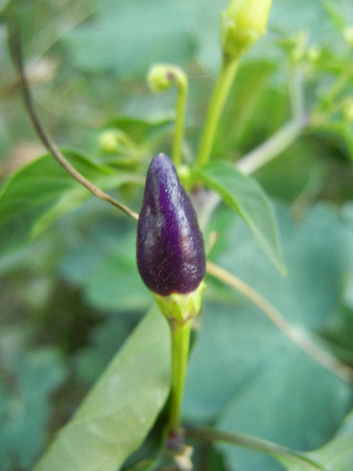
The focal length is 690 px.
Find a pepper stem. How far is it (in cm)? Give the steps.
Pixel: (178, 370)
Opposite edges: (173, 433), (181, 324)
Span in the image = √((181 − 173)² + (433 − 324)²) = 109 px
Actual span ≈ 2.0 cm
Depth = focal length × actual span ÷ span in the image = 690 × 2.0 ÷ 109 = 12.7 cm
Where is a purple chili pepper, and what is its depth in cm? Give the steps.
Pixel: (168, 234)
Opposite edges: (159, 153), (175, 292)
Span in the image = √((175 − 159)² + (292 − 153)²) = 140 px
Actual span ≈ 2.3 cm
Depth = focal length × actual span ÷ span in the image = 690 × 2.3 ÷ 140 = 11.3 cm
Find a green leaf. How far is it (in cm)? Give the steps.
Pixel: (246, 204)
Opposite edges: (213, 162), (284, 272)
Span in the image = √((284 − 213)² + (272 − 162)²) = 131 px
Actual span ≈ 2.5 cm
Depth = focal length × actual span ÷ span in the image = 690 × 2.5 ÷ 131 = 13.2 cm
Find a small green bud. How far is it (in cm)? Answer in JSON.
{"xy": [164, 76], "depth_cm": 14.9}
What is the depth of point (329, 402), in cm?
19.2
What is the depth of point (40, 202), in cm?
15.3
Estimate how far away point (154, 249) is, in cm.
11.2
